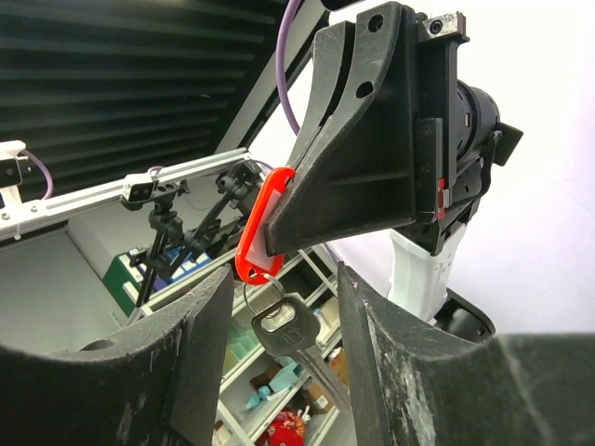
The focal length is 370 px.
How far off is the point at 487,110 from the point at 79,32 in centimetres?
208.0

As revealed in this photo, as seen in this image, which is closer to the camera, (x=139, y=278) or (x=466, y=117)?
(x=466, y=117)

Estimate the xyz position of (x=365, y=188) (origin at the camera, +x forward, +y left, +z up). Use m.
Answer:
(0.171, -0.031, 0.017)

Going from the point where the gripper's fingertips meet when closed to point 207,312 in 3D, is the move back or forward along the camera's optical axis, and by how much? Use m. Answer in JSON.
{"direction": "back", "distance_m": 0.045}

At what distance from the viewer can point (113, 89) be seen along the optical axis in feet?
7.04

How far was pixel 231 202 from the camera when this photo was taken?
89.0 centimetres

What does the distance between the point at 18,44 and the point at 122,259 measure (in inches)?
45.52

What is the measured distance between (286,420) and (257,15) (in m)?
2.60

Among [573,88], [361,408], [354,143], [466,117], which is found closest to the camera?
[361,408]

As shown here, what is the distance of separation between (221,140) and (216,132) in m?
0.11

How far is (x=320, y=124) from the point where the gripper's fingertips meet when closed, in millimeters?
71

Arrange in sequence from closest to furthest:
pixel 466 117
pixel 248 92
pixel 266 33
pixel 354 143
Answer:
pixel 354 143 → pixel 466 117 → pixel 266 33 → pixel 248 92

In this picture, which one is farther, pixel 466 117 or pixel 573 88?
pixel 573 88

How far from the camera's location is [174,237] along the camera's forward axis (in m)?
0.73

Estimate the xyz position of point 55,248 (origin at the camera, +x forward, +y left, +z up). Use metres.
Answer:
(2.596, 1.758, -0.169)

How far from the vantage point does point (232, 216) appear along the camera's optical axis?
10.298 feet

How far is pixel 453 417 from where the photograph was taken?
0.152ft

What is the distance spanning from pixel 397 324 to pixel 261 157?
906mm

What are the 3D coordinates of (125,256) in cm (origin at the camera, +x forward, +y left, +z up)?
(215.1, 103.6, -18.9)

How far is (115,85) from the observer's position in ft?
6.99

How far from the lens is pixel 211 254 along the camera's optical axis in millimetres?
2577

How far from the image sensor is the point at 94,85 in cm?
203.3

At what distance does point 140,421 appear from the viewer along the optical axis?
0.211 ft

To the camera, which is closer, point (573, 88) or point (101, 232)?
point (573, 88)

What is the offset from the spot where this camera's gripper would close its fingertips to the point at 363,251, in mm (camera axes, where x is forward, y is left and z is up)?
(743, -162, -45)

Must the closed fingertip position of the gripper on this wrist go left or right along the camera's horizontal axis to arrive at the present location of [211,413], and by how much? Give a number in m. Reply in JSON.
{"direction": "left", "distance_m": 0.020}

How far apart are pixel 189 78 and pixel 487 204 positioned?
238.5 cm
